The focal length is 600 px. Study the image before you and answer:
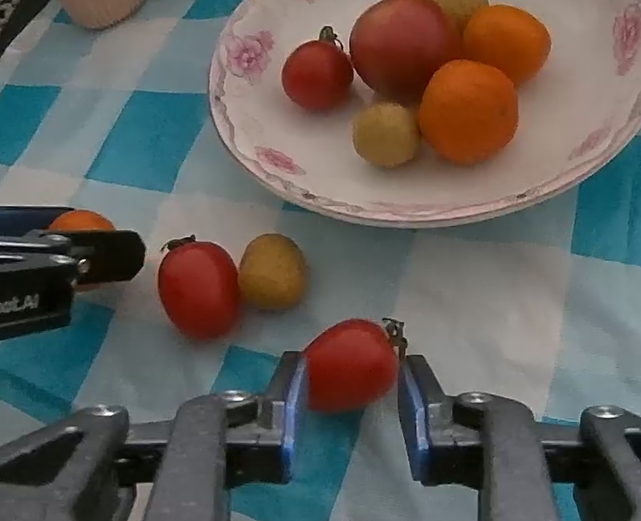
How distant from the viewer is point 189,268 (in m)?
0.21

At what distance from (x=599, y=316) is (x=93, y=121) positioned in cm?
26.0

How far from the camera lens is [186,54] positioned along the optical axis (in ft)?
1.00

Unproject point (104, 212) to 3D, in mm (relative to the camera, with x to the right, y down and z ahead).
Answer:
(-100, -21, 265)

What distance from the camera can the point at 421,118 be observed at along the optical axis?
0.671 feet

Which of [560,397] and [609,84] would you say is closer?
[560,397]

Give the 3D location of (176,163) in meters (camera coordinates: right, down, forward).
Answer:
(-0.066, -0.044, 0.267)

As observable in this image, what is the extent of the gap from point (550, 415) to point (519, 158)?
92 mm

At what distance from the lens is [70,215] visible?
220 millimetres

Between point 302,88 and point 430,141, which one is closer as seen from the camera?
point 430,141

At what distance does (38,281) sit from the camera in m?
0.14

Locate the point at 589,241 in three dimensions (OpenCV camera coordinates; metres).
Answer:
(0.094, -0.006, 0.194)

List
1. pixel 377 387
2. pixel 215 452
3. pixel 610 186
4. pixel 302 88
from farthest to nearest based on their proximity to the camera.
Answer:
pixel 302 88 > pixel 610 186 > pixel 377 387 > pixel 215 452

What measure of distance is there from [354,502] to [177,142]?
179 mm

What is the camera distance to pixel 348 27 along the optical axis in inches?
10.48

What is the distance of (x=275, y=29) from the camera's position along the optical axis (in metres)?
0.26

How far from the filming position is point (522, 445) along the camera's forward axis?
0.08m

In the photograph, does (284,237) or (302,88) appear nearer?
(284,237)

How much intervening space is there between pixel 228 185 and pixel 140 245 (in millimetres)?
51

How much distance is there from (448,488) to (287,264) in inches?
3.58

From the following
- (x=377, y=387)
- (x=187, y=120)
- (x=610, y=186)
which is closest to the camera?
(x=377, y=387)

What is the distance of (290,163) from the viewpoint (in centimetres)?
22.2

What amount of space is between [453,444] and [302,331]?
11.9cm
